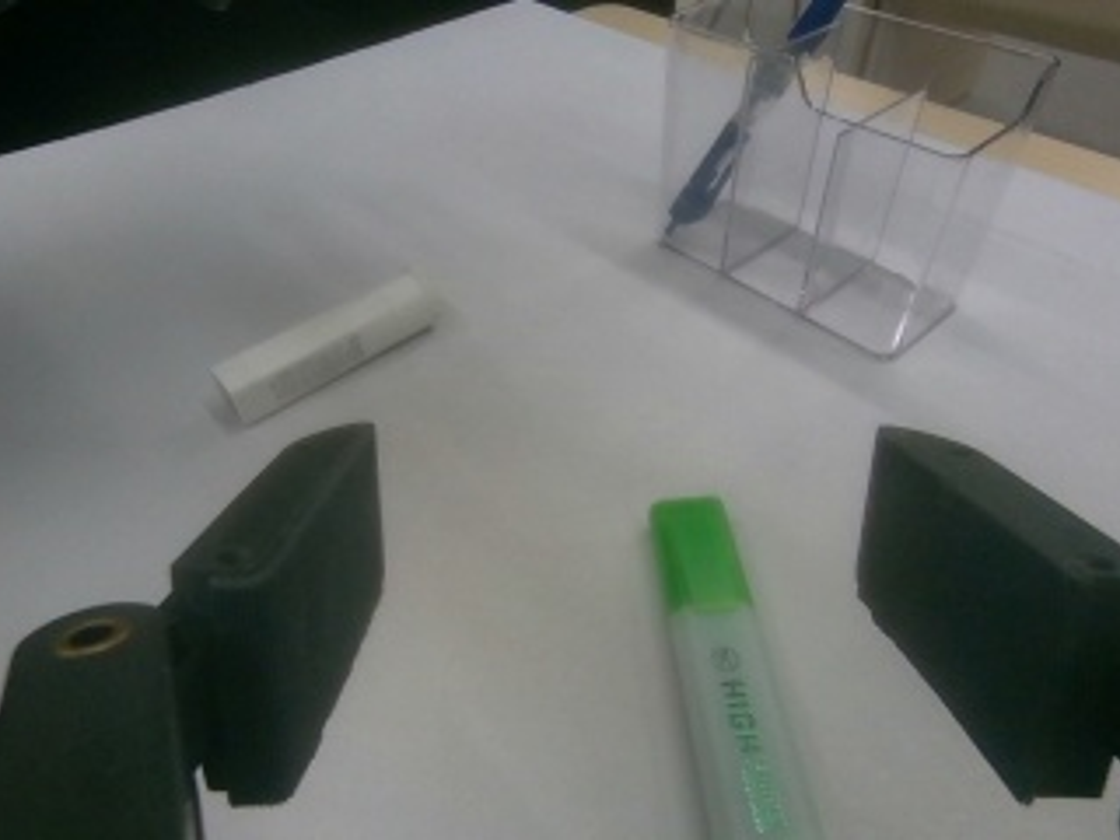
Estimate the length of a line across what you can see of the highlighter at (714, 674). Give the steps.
Physical span ≈ 2.4 cm
Endpoints: (679, 681), (768, 664)
Span in pixels = √((768 − 679)² + (681 − 664)²) = 91 px
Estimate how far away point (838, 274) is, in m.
0.294
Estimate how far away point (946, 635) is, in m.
0.084
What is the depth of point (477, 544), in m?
0.245
